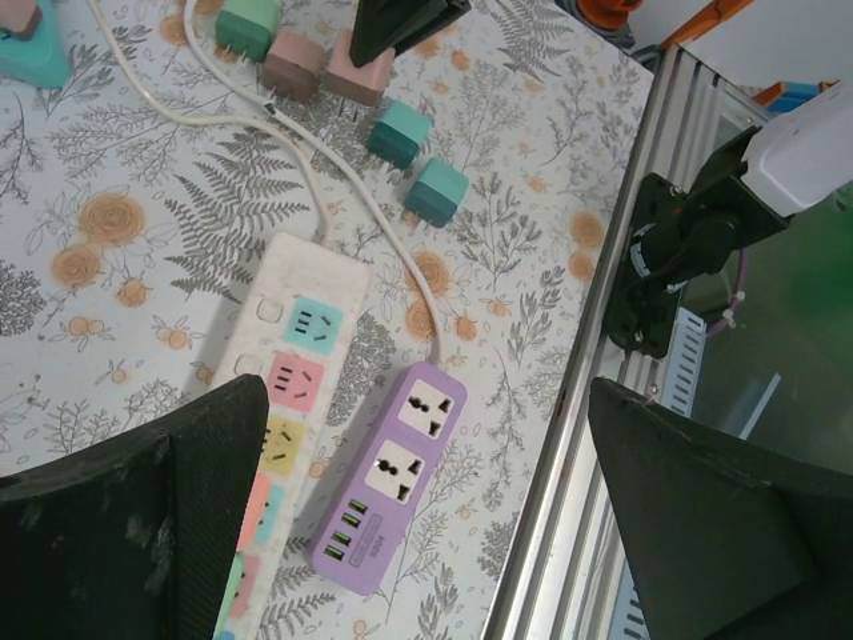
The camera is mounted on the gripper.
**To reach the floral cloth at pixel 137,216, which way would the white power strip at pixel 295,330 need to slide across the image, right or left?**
left

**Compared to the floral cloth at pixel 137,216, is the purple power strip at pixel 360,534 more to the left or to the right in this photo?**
right

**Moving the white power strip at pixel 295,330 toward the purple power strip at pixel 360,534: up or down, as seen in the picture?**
down

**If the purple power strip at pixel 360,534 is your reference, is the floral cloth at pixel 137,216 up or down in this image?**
up

